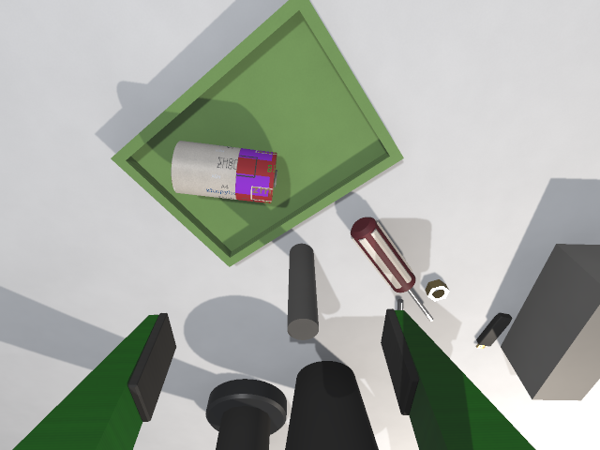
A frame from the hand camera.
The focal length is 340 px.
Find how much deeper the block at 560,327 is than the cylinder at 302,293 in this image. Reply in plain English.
The block at 560,327 is farther by 0.044 metres.
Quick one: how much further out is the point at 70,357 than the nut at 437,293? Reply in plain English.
The gap is 0.049 metres.
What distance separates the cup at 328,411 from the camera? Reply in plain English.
Approximately 0.303 metres.
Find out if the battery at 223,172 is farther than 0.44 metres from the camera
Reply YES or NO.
NO
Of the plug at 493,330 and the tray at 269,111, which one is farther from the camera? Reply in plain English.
The plug, it's more distant.
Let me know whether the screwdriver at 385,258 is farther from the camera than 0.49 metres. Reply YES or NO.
NO
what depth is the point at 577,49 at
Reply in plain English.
Approximately 0.200 metres.
